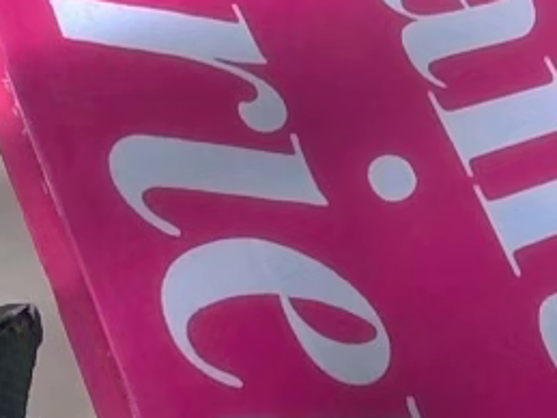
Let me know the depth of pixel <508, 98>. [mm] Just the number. 113
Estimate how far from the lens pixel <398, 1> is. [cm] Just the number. 11.4
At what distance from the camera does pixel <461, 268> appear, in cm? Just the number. 10.3
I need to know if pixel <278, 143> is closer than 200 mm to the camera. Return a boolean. true
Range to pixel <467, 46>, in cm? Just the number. 11.4
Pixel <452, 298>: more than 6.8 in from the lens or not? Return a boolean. false
